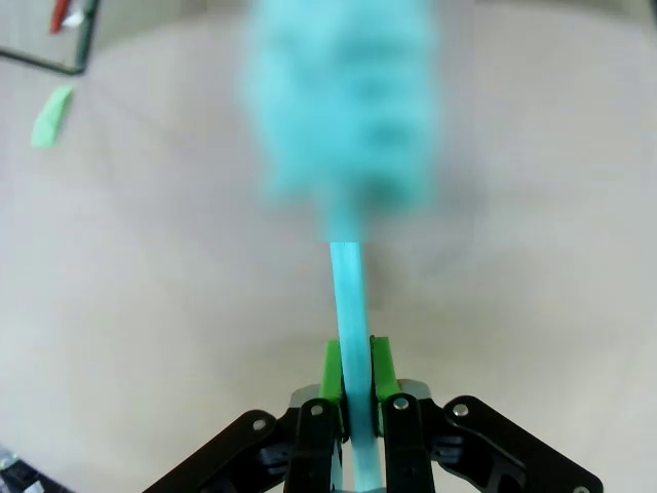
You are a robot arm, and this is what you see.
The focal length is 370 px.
Query: Need depth of the point at 98,153 from the camera. I need it in inches.
Result: 8.1
Query: What's the z-distance of the point at 575,66 from the camera in inches?
Result: 6.0
Query: Kindly provide the distance between the point at 422,277 and the point at 102,24. I need it in inches.
Result: 10.8
Query: Range to the point at 102,24 in inches?
Result: 7.7
Query: Please tell me whether the point at 162,243 or the point at 530,302 is farther from the camera.
Result: point at 162,243
Query: Are the camera and the point at 620,377 separated by more than 4in?
Result: yes
